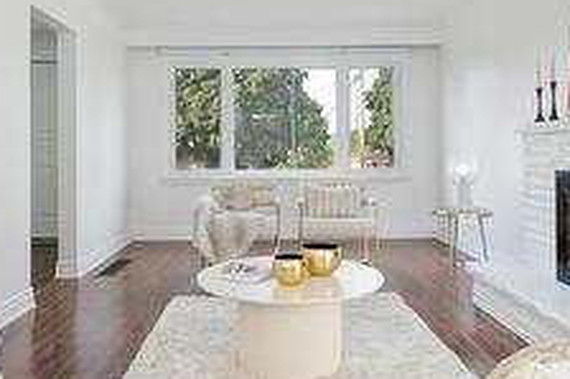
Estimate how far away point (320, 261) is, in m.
2.97
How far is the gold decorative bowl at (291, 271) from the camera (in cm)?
276.6
